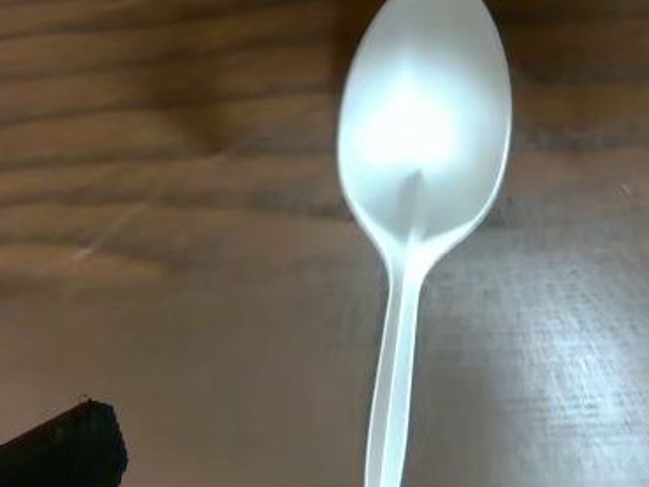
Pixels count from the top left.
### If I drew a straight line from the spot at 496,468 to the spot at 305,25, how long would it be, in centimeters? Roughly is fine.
13 centimeters

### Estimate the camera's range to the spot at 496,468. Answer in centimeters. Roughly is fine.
17 centimeters

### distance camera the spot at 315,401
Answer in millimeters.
170 millimeters

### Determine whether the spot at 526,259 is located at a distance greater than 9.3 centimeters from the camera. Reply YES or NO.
YES

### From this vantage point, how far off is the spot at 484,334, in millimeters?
149 millimeters

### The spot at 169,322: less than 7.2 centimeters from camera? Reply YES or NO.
NO

